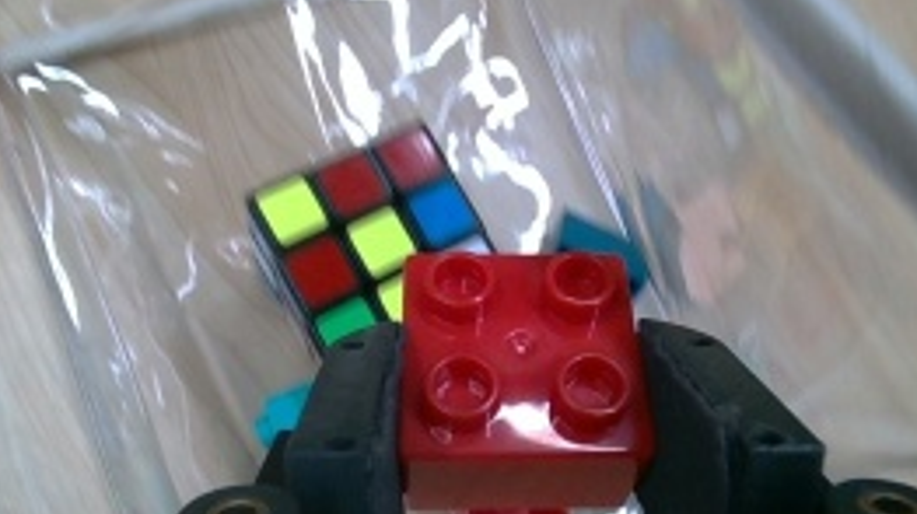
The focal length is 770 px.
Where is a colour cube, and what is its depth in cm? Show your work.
Pixel: (365, 232)
Endpoints: (278, 282), (460, 191)
Size in pixels = √((460 - 278)² + (282 - 191)²) = 203 px
True size ≈ 5.6 cm
Depth = focal length × true size / size in pixels = 770 × 5.6 / 203 = 21.2 cm
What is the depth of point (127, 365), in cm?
24.3
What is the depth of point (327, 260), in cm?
20.2
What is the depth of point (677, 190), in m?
0.292
